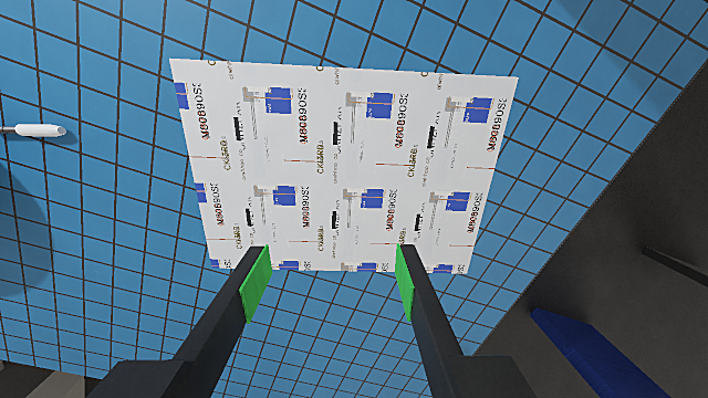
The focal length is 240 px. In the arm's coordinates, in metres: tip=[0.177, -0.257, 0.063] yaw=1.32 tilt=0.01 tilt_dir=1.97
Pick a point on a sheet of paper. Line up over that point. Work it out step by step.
Sheet of paper: pixel (340, 161)
Where the gripper would land: (339, 189)
Error right in the image: about 0.001 m
Error up in the image: about 0.028 m
Image right, in the arm's axes = (cos(yaw), sin(yaw)) = (cos(1.32), sin(1.32)) = (0.248, 0.969)
Image up, in the arm's axes = (-sin(yaw), cos(yaw)) = (-0.969, 0.248)
Move = error right * image right + error up * image up = 0.001 * (0.248, 0.969) + 0.028 * (-0.969, 0.248) = (-0.027, 0.008) m
New position = tip + move = (0.177, -0.257) + (-0.027, 0.008) = (0.150, -0.249) m
Distance to move = sqrt((-0.027)^2 + 0.008^2) = 0.028 m
Lined up before the move (within 0.02 m)? 0.028 >= 0.02, so no
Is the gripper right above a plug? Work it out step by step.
Plug: pixel (33, 129)
Where the gripper would land: (339, 189)
Error right in the image: about -0.262 m
Error up in the image: about 0.059 m
Image right, in the arm's axes = (cos(yaw), sin(yaw)) = (cos(1.32), sin(1.32)) = (0.248, 0.969)
Image up, in the arm's axes = (-sin(yaw), cos(yaw)) = (-0.969, 0.248)
Move = error right * image right + error up * image up = -0.262 * (0.248, 0.969) + 0.059 * (-0.969, 0.248) = (-0.122, -0.239) m
New position = tip + move = (0.177, -0.257) + (-0.122, -0.239) = (0.055, -0.496) m
Distance to move = sqrt((-0.122)^2 + (-0.239)^2) = 0.268 m
Lined up (within 0.02 m)? 0.268 >= 0.02, so no
